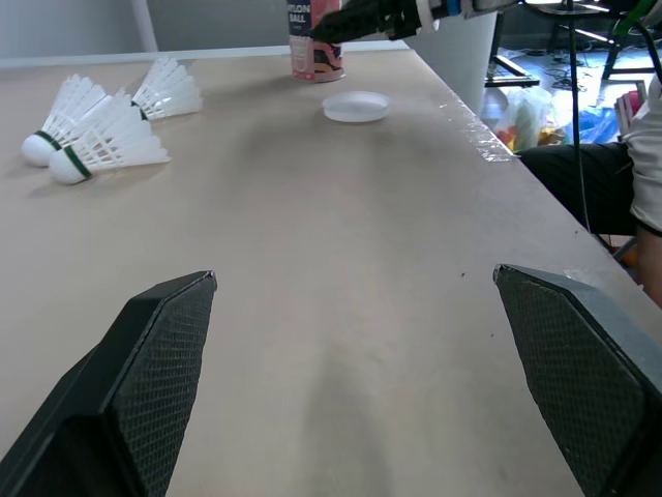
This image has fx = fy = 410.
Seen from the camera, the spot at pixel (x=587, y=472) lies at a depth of 6.7 centimetres.
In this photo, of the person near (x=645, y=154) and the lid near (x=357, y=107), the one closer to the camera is the lid.
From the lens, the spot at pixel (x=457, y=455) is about 12.9 centimetres away.
